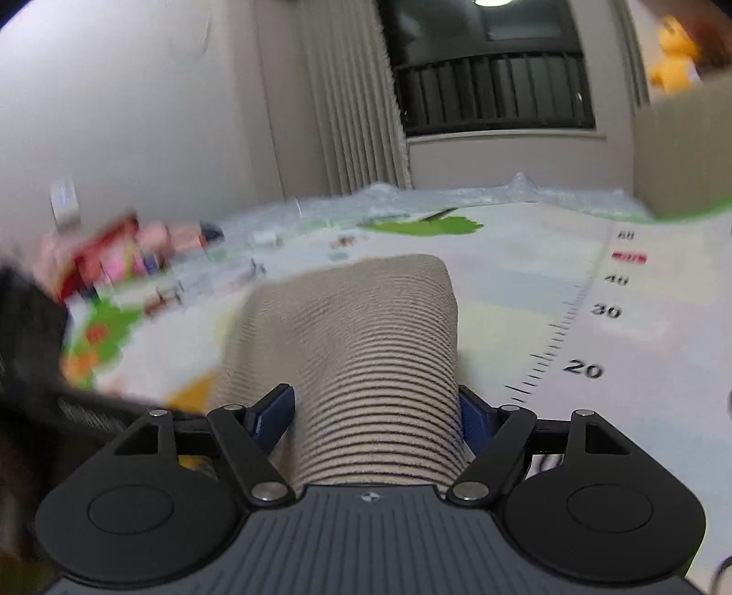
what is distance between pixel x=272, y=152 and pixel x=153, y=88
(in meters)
0.918m
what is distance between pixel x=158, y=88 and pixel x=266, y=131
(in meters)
0.808m
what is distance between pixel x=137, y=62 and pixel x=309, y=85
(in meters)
1.274m
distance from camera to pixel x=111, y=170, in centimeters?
117.2cm
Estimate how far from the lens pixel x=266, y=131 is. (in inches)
76.1in
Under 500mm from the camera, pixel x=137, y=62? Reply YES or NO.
NO
